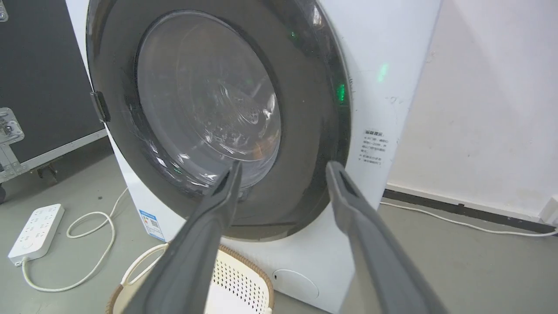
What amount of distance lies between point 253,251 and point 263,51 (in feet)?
1.387

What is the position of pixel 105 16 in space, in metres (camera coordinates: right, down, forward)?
(-0.270, -0.219, 0.321)

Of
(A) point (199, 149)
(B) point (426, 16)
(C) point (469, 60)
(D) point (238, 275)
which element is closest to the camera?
(B) point (426, 16)

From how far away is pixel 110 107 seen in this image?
415 mm

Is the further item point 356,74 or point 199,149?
point 199,149

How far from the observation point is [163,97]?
0.417 m

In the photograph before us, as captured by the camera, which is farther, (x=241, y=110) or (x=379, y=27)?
(x=241, y=110)

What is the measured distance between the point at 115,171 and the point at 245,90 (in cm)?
106.6

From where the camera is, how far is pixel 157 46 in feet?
1.159

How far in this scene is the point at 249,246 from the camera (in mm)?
492

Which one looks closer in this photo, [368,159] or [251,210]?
[368,159]

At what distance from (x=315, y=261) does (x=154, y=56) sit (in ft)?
1.608

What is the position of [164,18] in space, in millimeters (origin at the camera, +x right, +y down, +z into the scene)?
(-168, -204, 311)

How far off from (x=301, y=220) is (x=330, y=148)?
0.417ft

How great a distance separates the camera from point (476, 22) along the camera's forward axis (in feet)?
1.822

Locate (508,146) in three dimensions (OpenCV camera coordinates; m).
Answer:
(0.755, -0.029, 0.656)

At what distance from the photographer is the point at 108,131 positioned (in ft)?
1.600

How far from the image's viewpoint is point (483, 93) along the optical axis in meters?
0.621

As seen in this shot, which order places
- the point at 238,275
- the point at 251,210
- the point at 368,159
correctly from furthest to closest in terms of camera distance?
1. the point at 238,275
2. the point at 251,210
3. the point at 368,159

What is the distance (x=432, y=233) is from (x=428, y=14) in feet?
2.622

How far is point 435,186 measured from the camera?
803mm

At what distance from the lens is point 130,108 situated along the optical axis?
0.418 meters

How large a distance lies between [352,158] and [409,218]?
696mm
